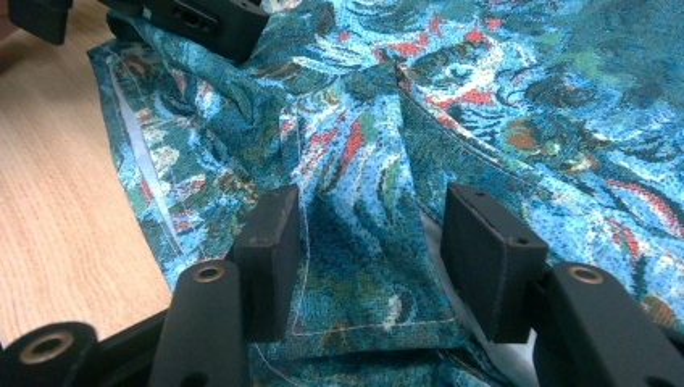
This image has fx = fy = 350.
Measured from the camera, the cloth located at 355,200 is 3 inches away.
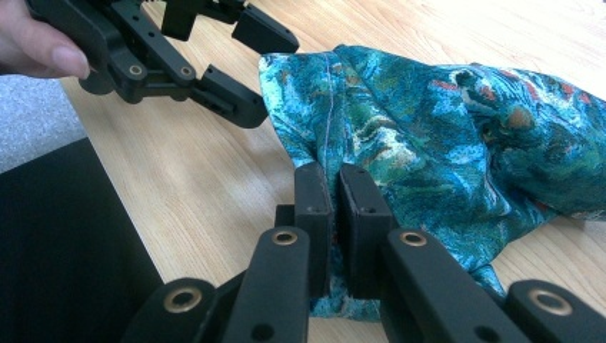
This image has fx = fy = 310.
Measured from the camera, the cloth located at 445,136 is 6 inches away.
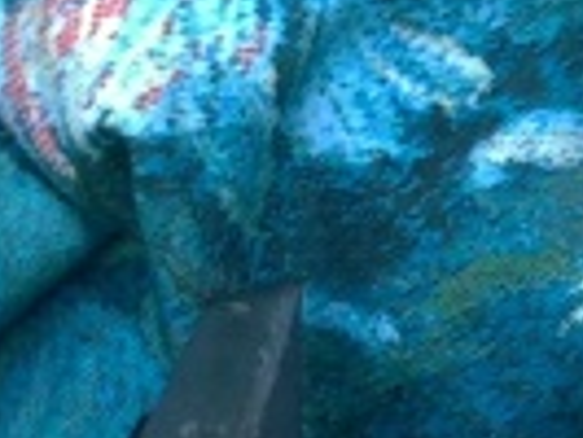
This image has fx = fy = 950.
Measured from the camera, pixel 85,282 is 4 inches away.
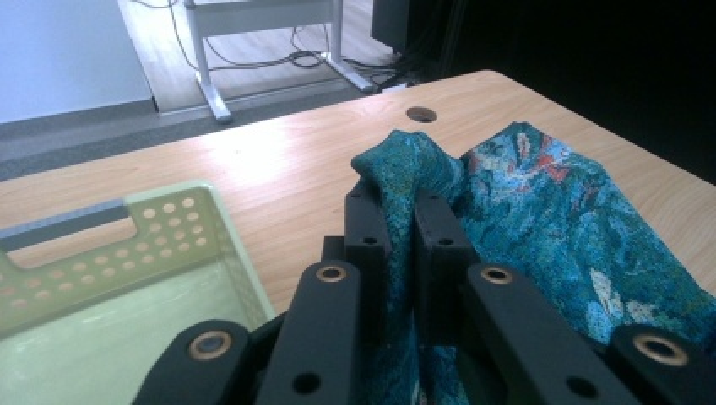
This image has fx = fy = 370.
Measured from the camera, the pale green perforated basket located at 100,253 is 11 inches away.
